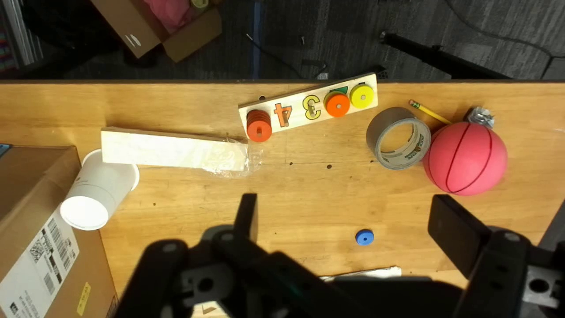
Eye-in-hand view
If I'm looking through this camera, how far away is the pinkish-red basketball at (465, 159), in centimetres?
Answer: The camera is 48.9 cm from the pinkish-red basketball at (465, 159).
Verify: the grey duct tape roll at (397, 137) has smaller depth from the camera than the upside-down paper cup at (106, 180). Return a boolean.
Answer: false
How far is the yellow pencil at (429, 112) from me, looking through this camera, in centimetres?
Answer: About 53.9 cm from the camera.
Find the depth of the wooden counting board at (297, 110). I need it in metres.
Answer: Looks like 0.507 m.
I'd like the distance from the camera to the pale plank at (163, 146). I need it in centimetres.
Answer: 49.4 cm or so.
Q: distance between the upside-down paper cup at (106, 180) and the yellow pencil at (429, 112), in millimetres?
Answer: About 517 mm, straight-line.
